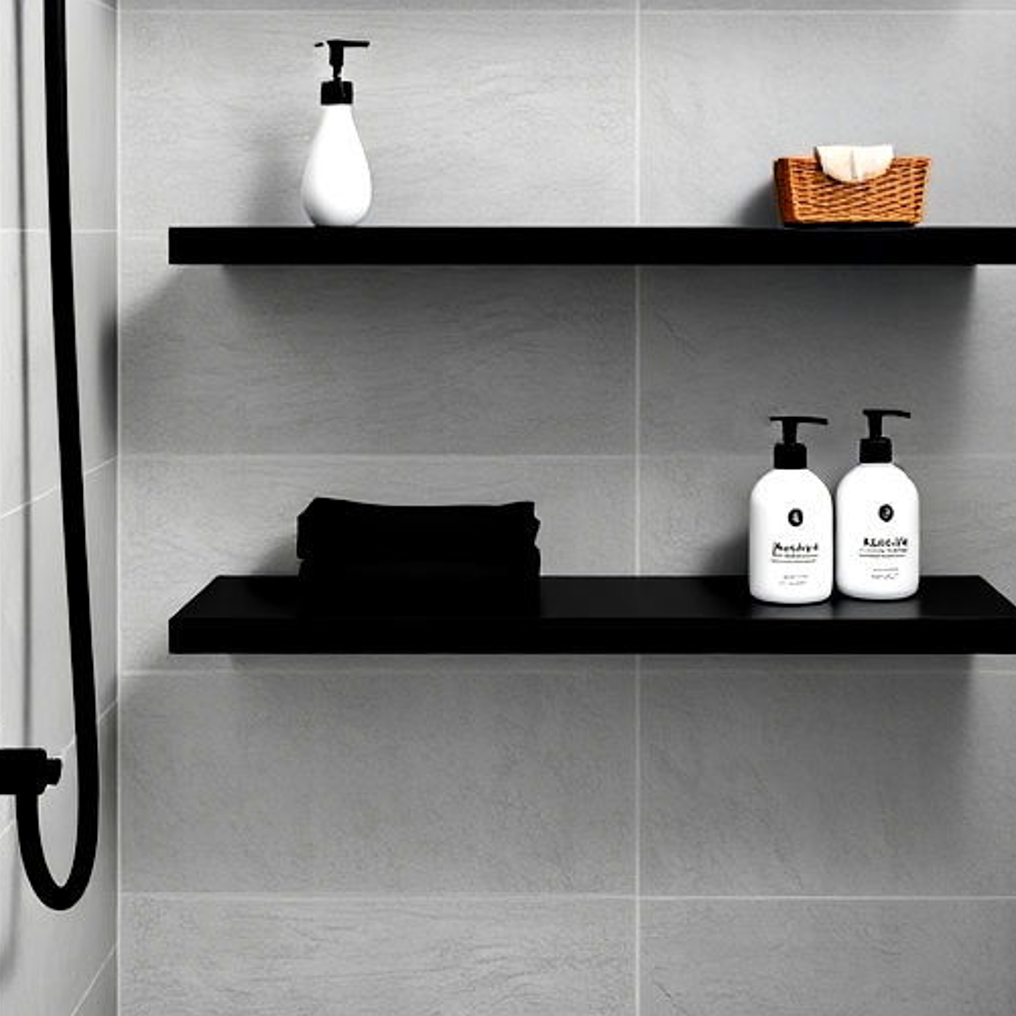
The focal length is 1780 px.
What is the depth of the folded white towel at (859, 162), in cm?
188.6
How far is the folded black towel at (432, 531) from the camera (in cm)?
190.8
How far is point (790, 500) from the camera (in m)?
1.93
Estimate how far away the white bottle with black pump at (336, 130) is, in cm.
191.4
